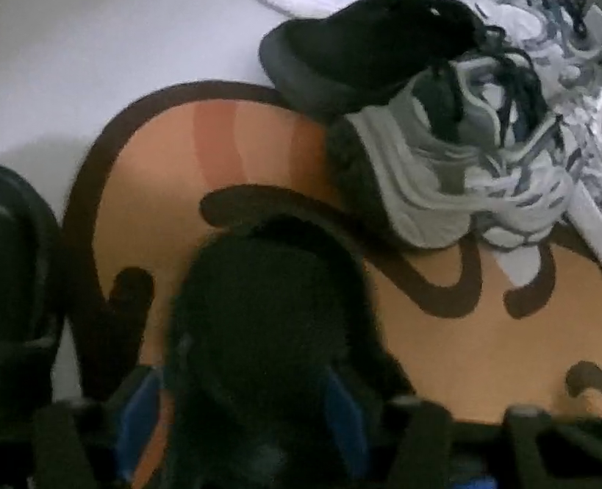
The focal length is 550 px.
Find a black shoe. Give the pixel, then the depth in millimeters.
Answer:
(356,47), 397 millimeters

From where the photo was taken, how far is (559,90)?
0.531 metres

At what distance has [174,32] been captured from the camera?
1.202 ft

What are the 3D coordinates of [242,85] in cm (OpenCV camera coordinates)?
(-3.9, -11.0, 36.7)

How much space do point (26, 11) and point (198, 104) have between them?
0.465ft

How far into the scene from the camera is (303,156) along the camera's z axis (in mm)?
359

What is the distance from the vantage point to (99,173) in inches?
11.13

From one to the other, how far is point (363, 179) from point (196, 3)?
0.208 m

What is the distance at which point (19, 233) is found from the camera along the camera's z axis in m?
0.196

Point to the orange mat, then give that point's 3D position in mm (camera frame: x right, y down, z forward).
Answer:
(503,341), at (147, 68, 369)

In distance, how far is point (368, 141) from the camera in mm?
310

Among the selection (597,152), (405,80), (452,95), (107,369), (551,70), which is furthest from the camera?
(551,70)

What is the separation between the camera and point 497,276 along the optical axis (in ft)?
1.305

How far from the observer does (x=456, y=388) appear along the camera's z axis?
328 millimetres

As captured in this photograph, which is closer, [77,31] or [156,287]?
[156,287]

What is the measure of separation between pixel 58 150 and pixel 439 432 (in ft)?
0.856

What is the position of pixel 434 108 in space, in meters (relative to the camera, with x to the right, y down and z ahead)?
(0.075, -0.075, 0.292)

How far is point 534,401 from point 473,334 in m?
0.072

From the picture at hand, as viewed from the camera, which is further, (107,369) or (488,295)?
(488,295)
